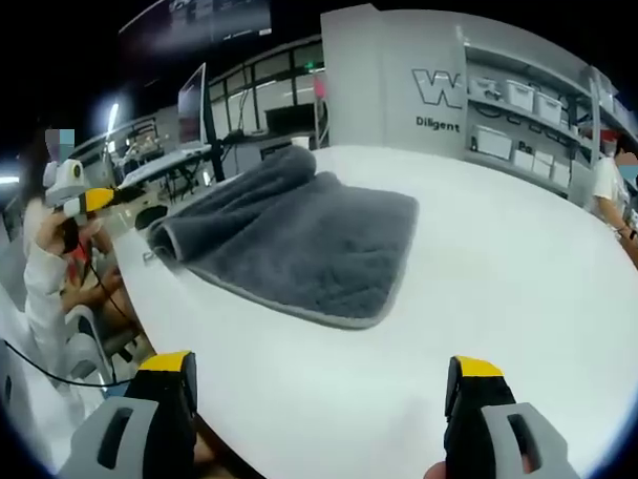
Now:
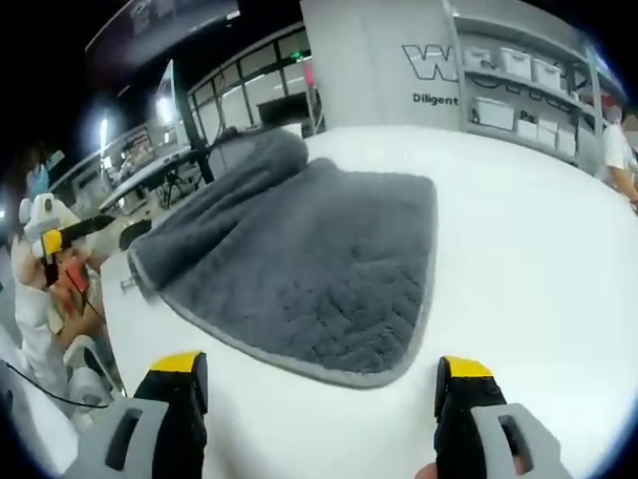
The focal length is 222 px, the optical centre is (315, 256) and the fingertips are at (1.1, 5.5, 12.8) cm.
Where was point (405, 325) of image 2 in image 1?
[382, 293]
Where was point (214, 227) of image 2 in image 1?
[238, 217]
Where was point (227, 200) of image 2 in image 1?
[246, 197]
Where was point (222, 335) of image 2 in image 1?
[247, 294]
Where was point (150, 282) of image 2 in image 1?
[180, 254]
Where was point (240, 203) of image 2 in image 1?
[258, 201]
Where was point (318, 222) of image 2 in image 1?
[321, 222]
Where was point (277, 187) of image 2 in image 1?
[289, 192]
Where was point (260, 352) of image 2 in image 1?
[277, 304]
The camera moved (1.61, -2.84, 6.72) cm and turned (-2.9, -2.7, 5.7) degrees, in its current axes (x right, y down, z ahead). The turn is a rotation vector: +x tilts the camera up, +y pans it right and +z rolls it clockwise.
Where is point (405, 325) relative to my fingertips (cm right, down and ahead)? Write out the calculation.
Match in image 1: (382, 293)
Lens distortion: too large to triangulate
Depth by eye ≈ 13.4 cm
Right of the camera ≈ 5.9 cm
Down from the camera ≈ 4.5 cm
From the fingertips = (right, down, depth) − fingertips = (5.9, 4.5, 13.4) − (1.1, 5.5, 12.8) = (4.8, -1.0, 0.6) cm
Between the fingers? maybe
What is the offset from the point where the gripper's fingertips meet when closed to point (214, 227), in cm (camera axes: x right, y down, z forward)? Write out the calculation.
Match in image 1: (238, 217)
Lens distortion: too large to triangulate
Depth by eye ≈ 25.1 cm
Right of the camera ≈ -12.4 cm
Down from the camera ≈ -3.6 cm
From the fingertips = (right, down, depth) − fingertips = (-12.4, -3.6, 25.1) − (1.1, 5.5, 12.8) = (-13.5, -9.1, 12.3) cm
Between the fingers? no
